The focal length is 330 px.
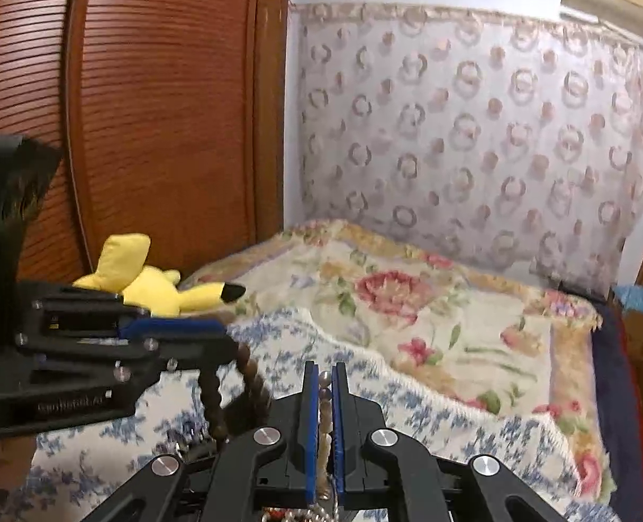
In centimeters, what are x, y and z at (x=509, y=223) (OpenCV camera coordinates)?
(109.5, -23.9, 167.4)

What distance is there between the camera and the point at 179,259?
106.8cm

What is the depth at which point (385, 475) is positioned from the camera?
65 millimetres

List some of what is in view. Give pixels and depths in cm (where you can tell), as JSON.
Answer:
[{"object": "brown bead string", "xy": [253, 380]}, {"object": "pale beaded strand", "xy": [324, 438]}, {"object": "wooden wardrobe", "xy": [141, 94], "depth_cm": 75.7}]

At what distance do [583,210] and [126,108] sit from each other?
83.33 inches

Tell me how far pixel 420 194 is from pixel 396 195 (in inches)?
6.07

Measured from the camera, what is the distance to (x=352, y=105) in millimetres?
1903

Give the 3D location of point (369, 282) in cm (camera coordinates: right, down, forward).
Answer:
(16.5, 7.3, 111.1)

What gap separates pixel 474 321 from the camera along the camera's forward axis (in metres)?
0.911

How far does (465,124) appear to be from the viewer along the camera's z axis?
1612 mm

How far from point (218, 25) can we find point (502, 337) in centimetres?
138.9

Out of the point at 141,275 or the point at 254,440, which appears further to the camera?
the point at 141,275

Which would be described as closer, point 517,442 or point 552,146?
point 517,442

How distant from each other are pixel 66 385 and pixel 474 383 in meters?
0.784

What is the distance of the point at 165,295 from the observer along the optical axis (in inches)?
25.99

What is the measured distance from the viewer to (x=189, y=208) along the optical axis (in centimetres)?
105.5

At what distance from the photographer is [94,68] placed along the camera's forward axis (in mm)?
594

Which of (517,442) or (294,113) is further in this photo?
(294,113)
